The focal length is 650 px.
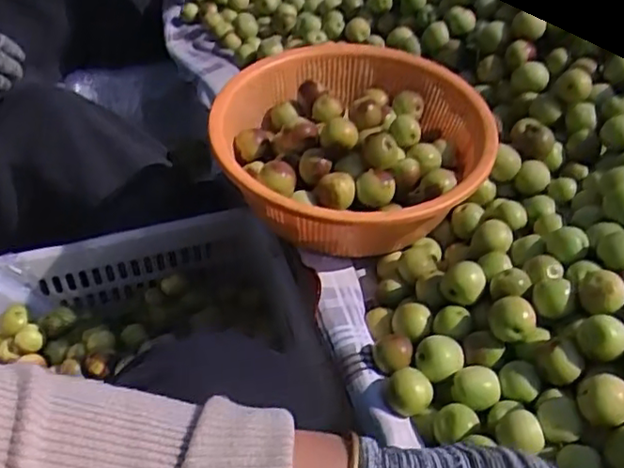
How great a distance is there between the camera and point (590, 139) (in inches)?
25.58

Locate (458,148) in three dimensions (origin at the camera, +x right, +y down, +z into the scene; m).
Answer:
(0.150, -0.088, 0.665)

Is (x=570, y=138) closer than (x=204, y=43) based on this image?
Yes

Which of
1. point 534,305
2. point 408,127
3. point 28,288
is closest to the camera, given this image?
point 534,305

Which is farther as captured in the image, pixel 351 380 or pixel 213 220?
pixel 213 220

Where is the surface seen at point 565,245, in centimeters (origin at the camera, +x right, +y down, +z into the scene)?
(20.7, 1.0, 53.0)

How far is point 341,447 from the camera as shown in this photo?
11.59 inches

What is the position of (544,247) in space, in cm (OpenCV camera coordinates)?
(19.5, 1.1, 54.3)

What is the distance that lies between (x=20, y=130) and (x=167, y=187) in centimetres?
19.6

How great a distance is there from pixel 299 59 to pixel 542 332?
1.241 ft

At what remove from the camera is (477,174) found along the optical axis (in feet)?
1.854

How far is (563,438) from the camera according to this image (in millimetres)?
432

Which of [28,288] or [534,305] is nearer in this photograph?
[534,305]

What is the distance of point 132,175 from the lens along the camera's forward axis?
83.6 centimetres

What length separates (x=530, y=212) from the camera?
597 mm

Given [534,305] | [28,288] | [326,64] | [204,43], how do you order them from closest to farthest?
[534,305]
[326,64]
[28,288]
[204,43]

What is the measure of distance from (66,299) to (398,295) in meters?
0.480

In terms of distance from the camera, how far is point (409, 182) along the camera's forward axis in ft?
1.909

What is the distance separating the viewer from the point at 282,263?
2.507 ft

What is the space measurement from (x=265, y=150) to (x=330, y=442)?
40.6 centimetres

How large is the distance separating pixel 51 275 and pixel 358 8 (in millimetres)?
546

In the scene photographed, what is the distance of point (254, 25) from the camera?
100.1cm

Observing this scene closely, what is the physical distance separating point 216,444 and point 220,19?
0.853 meters
